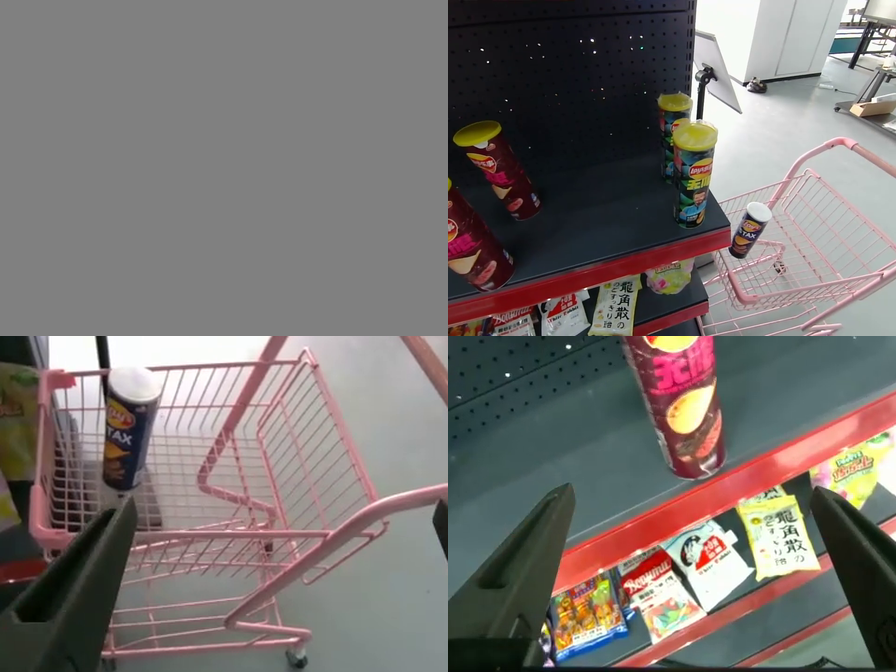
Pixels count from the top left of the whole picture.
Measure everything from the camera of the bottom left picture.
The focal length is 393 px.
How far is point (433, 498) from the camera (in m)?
0.473
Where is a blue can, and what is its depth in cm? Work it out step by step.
Position in the image: (128, 428)
Opposite edges: (105, 427), (151, 430)
Apparent span = √((151 − 105)² + (430 − 427)²) = 46 px
True span ≈ 6.6 cm
Distance = focal length × true span ÷ apparent span = 393 × 6.6 ÷ 46 = 56.4 cm
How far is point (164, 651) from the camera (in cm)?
109.3
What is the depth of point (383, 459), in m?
1.863
